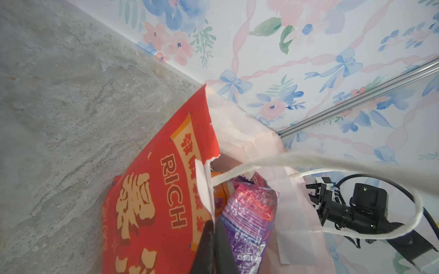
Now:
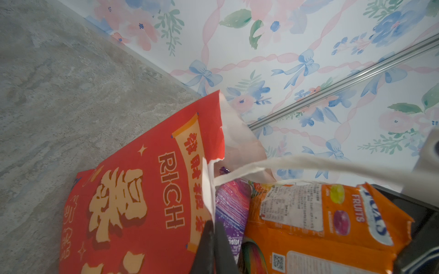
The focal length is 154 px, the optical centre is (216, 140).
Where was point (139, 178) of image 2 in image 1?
moved
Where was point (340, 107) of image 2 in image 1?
[393, 110]
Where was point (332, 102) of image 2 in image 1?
[381, 104]
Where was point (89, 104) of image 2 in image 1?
[137, 113]
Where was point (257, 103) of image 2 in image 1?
[289, 108]
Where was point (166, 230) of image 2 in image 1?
moved
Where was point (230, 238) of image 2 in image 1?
moved
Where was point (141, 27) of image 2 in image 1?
[179, 45]
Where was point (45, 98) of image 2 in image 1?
[108, 110]
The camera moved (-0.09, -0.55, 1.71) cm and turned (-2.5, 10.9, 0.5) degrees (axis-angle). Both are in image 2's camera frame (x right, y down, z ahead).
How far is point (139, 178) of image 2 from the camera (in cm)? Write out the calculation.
Same point in image 1: it moved, so can't triangulate
Depth by eye ≈ 11.8 cm
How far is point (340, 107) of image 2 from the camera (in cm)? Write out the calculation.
Same point in image 1: (393, 110)
Lens distortion: small
Without the rotation = (393, 110) rotated by (2.5, -10.9, -0.5) degrees = (338, 107)
Parallax in x = 338 - 340 = -2 px, too small to triangulate
Depth by eye ≈ 74.3 cm
